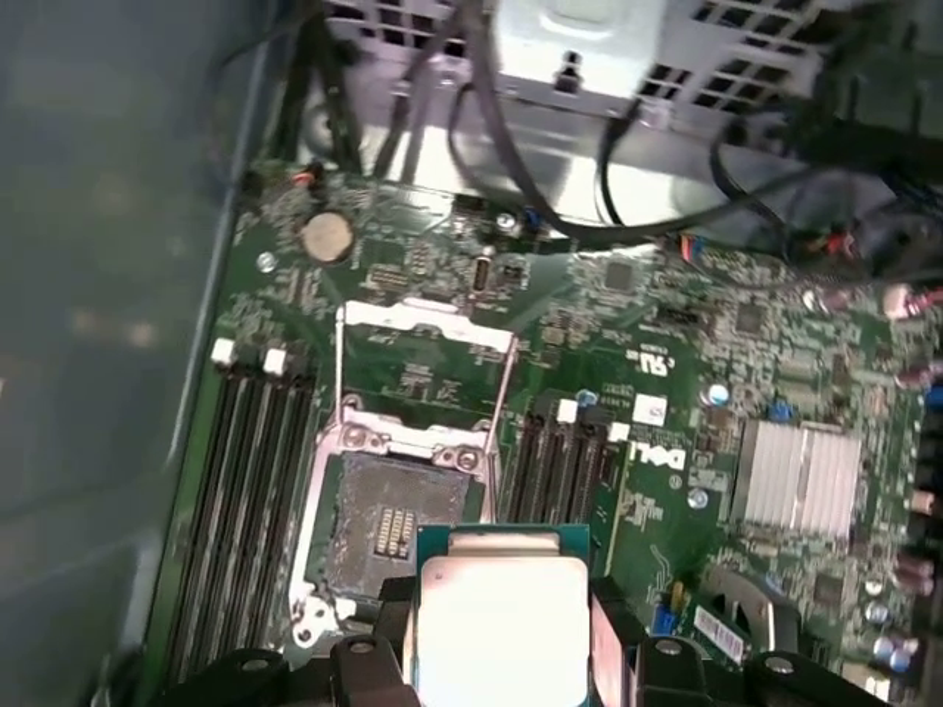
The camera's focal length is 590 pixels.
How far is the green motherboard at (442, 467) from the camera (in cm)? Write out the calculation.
Actual size ≈ 29.7 cm
Endpoints: (193, 421), (895, 553)
Size in pixels = √((895 - 193)² + (553 - 421)²) = 714 px
Depth = focal length × actual size / size in pixels = 590 × 29.7 / 714 = 24.5 cm
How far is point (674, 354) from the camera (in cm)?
24.6
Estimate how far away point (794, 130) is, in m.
0.203
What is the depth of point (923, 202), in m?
0.204
